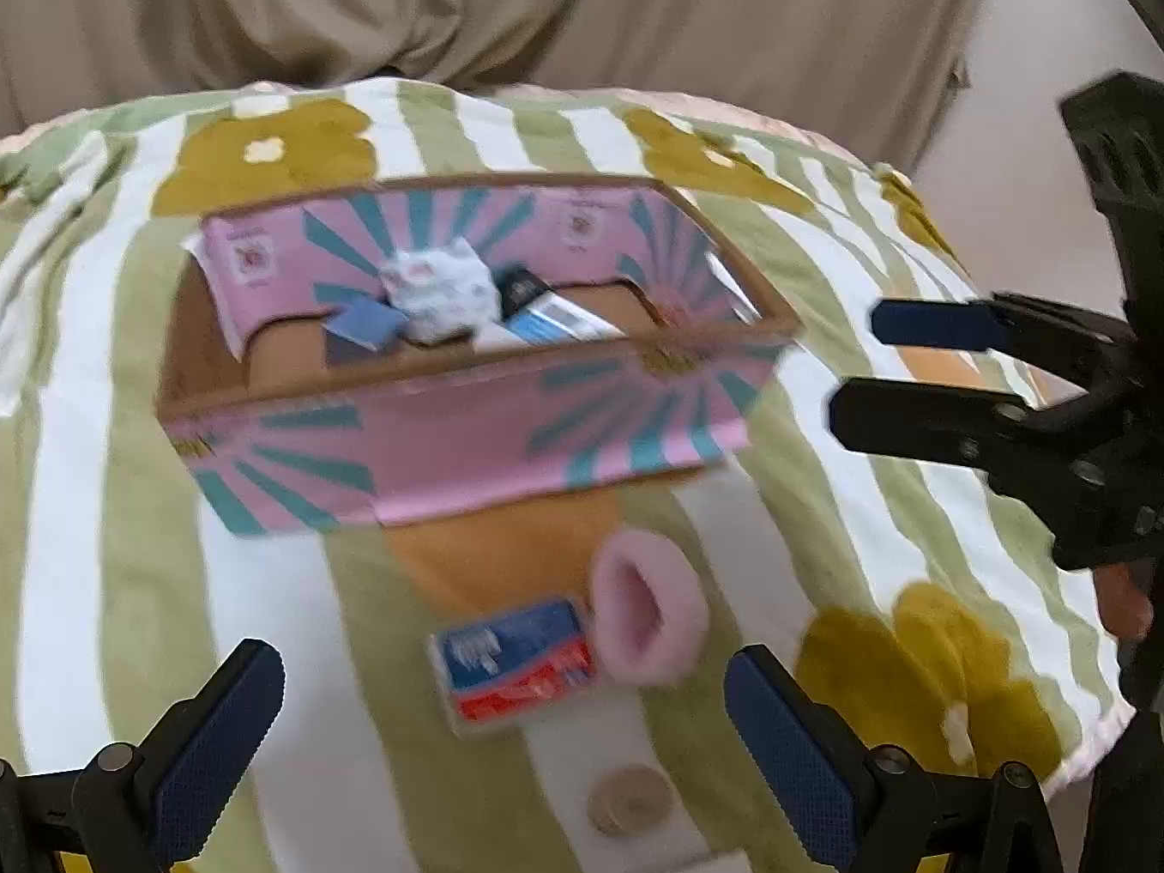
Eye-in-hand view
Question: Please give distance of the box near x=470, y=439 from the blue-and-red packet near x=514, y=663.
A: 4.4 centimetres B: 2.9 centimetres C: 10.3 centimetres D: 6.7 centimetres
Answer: C

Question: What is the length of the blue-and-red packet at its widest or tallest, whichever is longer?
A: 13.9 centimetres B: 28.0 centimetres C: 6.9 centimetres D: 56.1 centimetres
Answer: C

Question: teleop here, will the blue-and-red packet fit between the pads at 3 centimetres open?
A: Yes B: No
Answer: B

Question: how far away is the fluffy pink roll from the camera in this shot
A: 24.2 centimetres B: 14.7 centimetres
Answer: A

